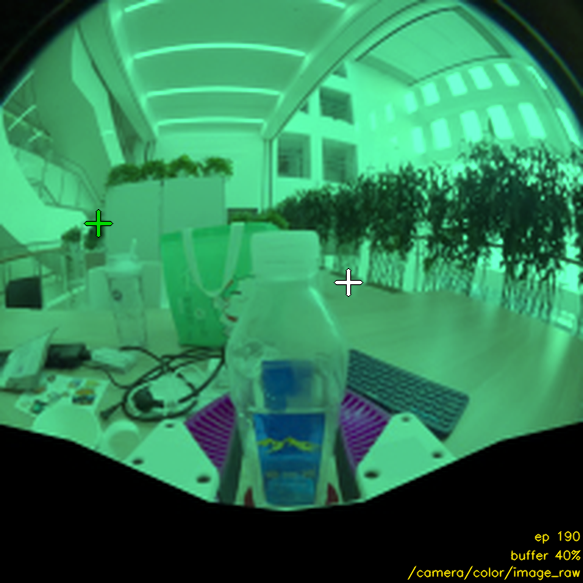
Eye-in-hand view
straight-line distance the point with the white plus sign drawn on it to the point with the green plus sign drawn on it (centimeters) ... 333
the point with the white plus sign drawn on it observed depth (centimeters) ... 291
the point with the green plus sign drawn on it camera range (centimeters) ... 227
